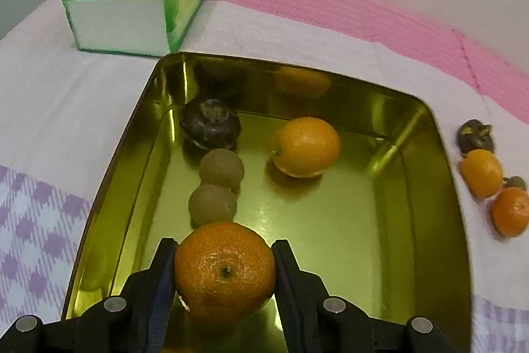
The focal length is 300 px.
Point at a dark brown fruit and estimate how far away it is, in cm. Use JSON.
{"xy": [210, 122], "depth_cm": 17.3}
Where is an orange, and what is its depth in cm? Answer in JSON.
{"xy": [307, 145], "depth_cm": 15.9}
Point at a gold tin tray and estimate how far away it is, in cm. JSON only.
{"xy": [349, 239], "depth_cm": 16.2}
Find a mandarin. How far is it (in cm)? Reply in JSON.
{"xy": [224, 278], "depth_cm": 9.4}
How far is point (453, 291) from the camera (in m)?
0.110
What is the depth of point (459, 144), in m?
0.207
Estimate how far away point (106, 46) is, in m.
0.233
